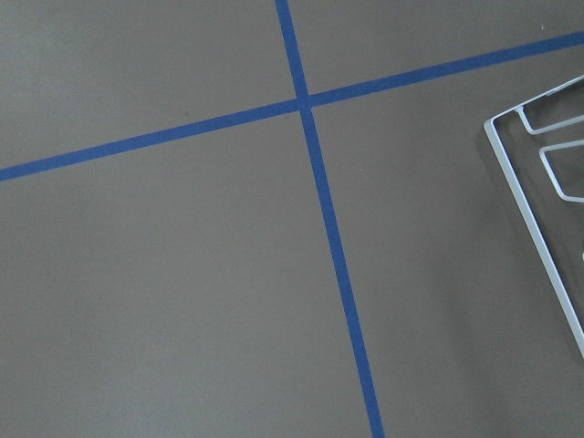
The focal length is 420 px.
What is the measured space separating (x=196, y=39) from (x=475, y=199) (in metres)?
0.267

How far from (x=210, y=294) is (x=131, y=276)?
0.228 feet

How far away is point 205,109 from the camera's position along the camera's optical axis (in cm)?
35.7

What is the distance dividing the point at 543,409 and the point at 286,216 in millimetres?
267

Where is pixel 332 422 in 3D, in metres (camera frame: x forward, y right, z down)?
(0.359, 0.034, 0.171)

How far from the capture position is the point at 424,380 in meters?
0.354

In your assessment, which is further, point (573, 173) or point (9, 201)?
point (9, 201)

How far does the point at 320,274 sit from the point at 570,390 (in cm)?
22.7

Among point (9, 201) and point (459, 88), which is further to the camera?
point (9, 201)

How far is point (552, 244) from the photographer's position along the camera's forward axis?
34.5cm

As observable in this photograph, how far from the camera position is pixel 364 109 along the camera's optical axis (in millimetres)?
350

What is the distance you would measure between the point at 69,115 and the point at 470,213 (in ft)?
1.142

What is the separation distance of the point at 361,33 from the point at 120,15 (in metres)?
0.204

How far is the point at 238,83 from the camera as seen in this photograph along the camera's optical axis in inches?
13.98

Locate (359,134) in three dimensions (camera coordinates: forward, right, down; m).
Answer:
(0.351, 0.056, -0.071)

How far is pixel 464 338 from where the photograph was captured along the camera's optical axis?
0.351 metres

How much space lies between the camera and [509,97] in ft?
1.127

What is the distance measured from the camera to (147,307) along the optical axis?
365mm

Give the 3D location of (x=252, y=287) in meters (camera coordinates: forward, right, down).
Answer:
(0.360, -0.034, 0.057)

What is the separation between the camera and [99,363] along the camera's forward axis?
368mm
